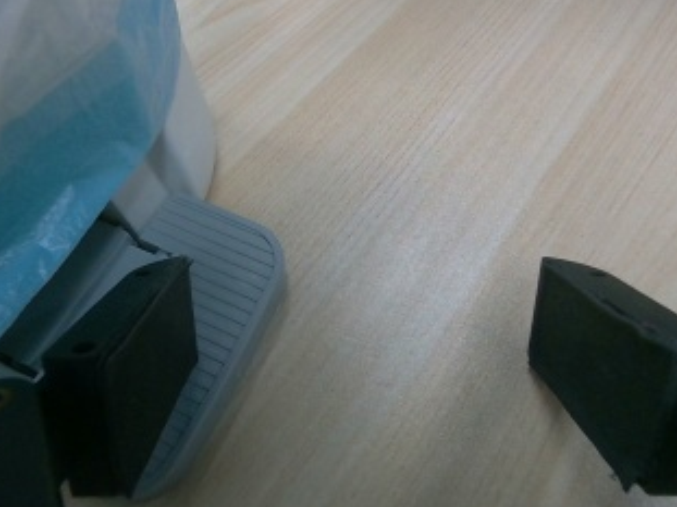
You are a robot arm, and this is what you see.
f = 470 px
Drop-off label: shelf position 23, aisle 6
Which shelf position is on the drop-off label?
Shelf position 23
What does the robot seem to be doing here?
It may be about to press the grey ribbed pedal, but the photo doesn't make the task certain.
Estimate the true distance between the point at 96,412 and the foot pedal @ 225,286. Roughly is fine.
2 inches
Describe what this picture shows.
Two black gripper fingers are over a light wood-grain surface, with a grey ribbed pedal at the left beside a pale rounded object partly covered by blue and clear plastic.
